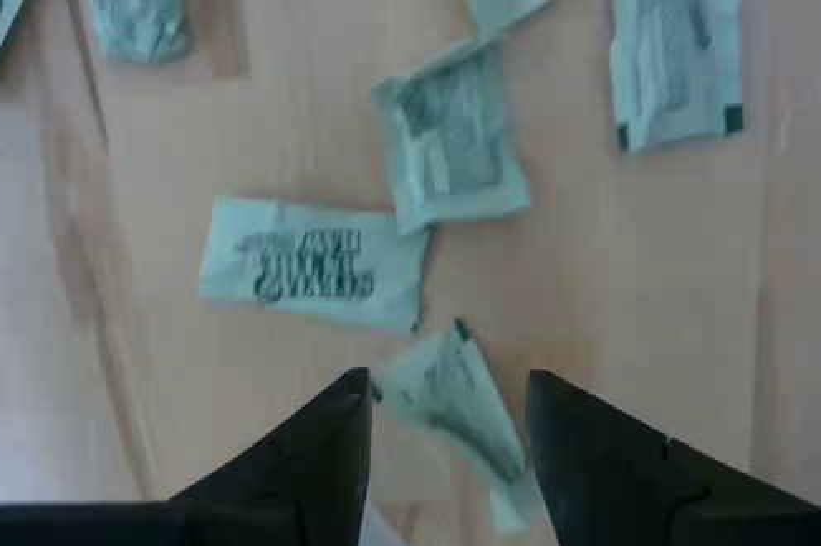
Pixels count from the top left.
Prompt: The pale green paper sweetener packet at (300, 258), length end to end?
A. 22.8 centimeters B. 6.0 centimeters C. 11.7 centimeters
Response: B. 6.0 centimeters

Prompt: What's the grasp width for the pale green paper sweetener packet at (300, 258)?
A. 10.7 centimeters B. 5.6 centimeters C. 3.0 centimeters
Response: C. 3.0 centimeters

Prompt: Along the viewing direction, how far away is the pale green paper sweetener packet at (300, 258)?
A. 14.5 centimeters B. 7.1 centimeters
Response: A. 14.5 centimeters

